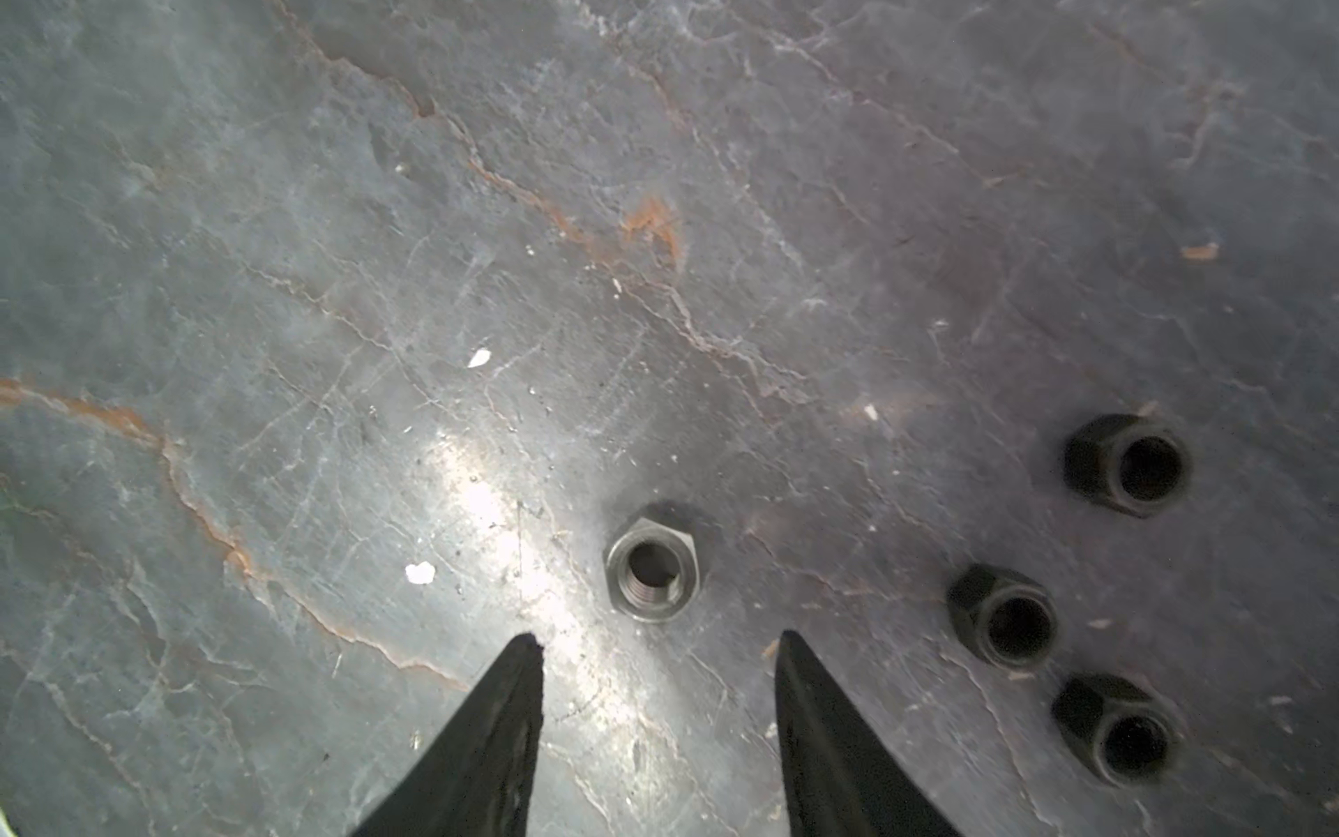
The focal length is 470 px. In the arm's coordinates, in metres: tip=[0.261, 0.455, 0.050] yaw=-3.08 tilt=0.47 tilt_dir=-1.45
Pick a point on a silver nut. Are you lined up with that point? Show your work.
Silver nut: pixel (653, 573)
Spot straight below the gripper: (664, 612)
Gap right in the picture ≈ -0.003 m
Gap up in the picture ≈ 0.008 m
Picture right, in the arm's axes = (cos(yaw), sin(yaw)) = (cos(-3.08), sin(-3.08)) = (-0.998, -0.062)
Picture up, in the arm's axes = (-sin(yaw), cos(yaw)) = (0.062, -0.998)
Move = gap right × picture right + gap up × picture up = -0.003 × (-0.998, -0.062) + 0.008 × (0.062, -0.998) = (0.003, -0.008) m
New position = tip + move = (0.261, 0.455) + (0.003, -0.008) = (0.264, 0.447) m
Distance to move = √(0.003² + (-0.008)²) = 0.009 m
Lined up (within 0.02 m)? 0.009 < 0.02, so yes
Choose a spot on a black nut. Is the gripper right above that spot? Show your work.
Black nut: pixel (1001, 608)
Spot straight below the gripper: (664, 612)
Gap right in the picture ≈ 0.086 m
Gap up in the picture ≈ 0.002 m
Picture right, in the arm's axes = (cos(yaw), sin(yaw)) = (cos(-3.08), sin(-3.08)) = (-0.998, -0.062)
Picture up, in the arm's axes = (-sin(yaw), cos(yaw)) = (0.062, -0.998)
Move = gap right × picture right + gap up × picture up = 0.086 × (-0.998, -0.062) + 0.002 × (0.062, -0.998) = (-0.086, -0.007) m
New position = tip + move = (0.261, 0.455) + (-0.086, -0.007) = (0.175, 0.448) m
Distance to move = √((-0.086)² + (-0.007)²) = 0.086 m
Lined up (within 0.02 m)? 0.086 ≥ 0.02, so no
